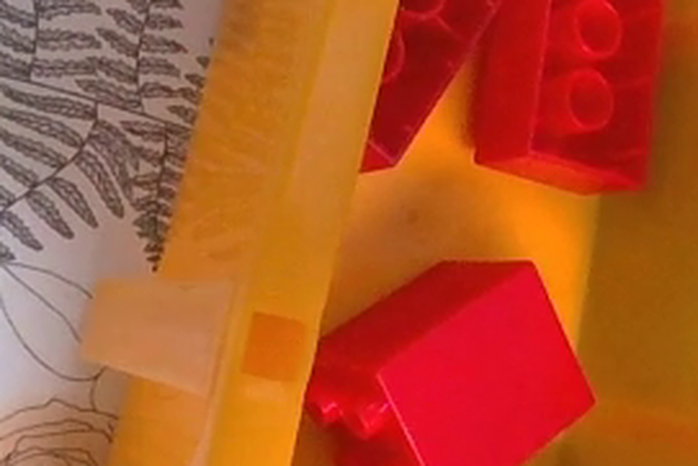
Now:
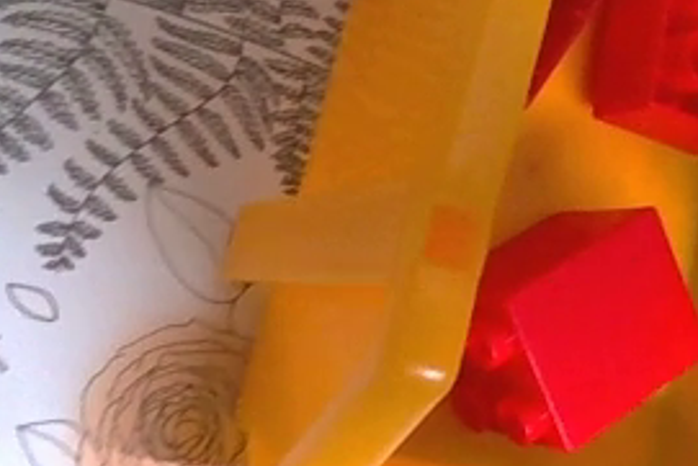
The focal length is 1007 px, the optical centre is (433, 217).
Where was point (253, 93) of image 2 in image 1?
[110, 159]
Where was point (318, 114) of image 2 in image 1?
[180, 176]
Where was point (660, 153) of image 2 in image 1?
[548, 194]
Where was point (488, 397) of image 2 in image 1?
[365, 465]
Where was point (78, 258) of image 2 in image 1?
out of view
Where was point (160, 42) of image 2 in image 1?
[6, 110]
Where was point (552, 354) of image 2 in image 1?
[426, 421]
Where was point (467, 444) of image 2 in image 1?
out of view
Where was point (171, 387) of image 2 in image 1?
out of view
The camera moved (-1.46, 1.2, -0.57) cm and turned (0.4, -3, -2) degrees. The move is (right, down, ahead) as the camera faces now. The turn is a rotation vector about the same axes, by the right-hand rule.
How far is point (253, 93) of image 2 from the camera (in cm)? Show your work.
Match in image 1: (110, 159)
Lens distortion: small
Without the rotation = (110, 159) rotated by (-0.4, 3, 2) degrees = (169, 157)
Disparity in x = 169 - 253 = -84 px
Pixels from centre = 169 - 433 = -264 px
Depth = (focal length * move right - pixels from centre * move ahead) / disparity = (1007 * (-1.46) - (-264) * (-0.57)) / (-84) = (-1470.22 - 150.48) / (-84) = -1620.7 / (-84) = 19.3 cm
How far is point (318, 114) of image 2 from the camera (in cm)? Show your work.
Match in image 1: (180, 176)
Lens distortion: small
Without the rotation = (180, 176) rotated by (-0.4, 3, 2) degrees = (237, 176)
Disparity in x = 237 - 318 = -81 px
Pixels from centre = 237 - 433 = -196 px
Depth = (focal length * move right - pixels from centre * move ahead) / disparity = (1007 * (-1.46) - (-196) * (-0.57)) / (-81) = (-1470.22 - 111.72) / (-81) = -1581.94 / (-81) = 19.5 cm
